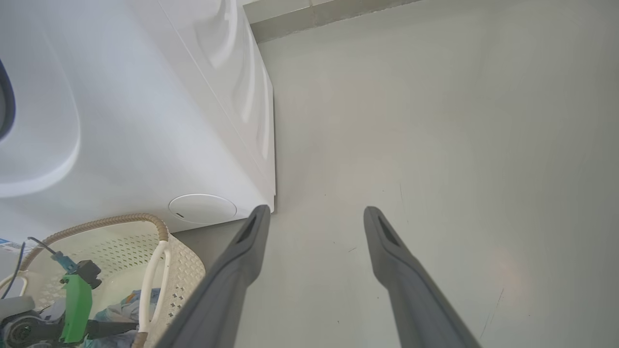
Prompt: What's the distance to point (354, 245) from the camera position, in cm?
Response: 36.1 cm.

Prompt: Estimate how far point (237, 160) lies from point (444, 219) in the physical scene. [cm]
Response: It comes to 31.3 cm.

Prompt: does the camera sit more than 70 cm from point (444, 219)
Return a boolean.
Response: false

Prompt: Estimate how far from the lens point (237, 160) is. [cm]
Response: Somewhere near 31.0 cm.

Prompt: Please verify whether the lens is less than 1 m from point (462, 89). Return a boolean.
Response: true

